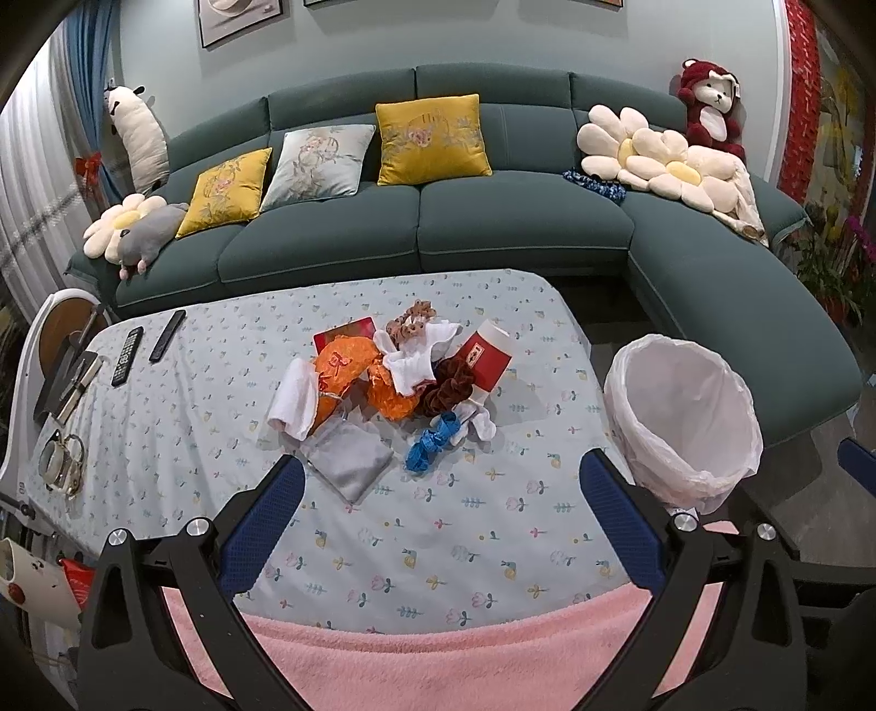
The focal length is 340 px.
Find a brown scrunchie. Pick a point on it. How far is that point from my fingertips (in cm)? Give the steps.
Where the fingertips would meet: pixel (438, 442), depth: about 13.1 cm
Brown scrunchie: pixel (454, 378), depth: about 36.8 cm
Forward = object depth - fingertip depth = 36.8 - 13.1 = 23.7 cm
Right of the fingertips: about 1.7 cm
Down from the fingertips: about -0.9 cm
Total distance = sqrt(forward^2 + right^2 + down^2) = sqrt(23.7^2 + 1.7^2 + (-0.9)^2) = 23.8 cm
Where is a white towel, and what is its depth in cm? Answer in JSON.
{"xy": [293, 408], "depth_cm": 37.3}
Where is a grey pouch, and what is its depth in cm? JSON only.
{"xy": [348, 455], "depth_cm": 35.9}
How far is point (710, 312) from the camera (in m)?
0.60
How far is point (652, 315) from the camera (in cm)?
87.5
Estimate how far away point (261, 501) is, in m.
0.08
